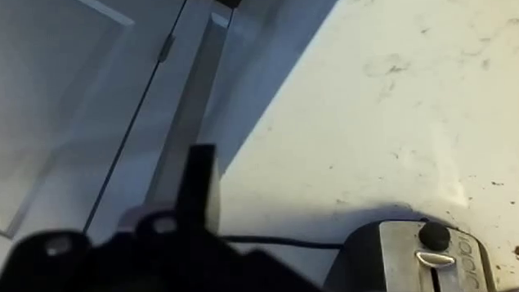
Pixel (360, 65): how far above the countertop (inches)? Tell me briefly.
Measured up from the countertop, pixel (360, 65) is at 0.0 inches.
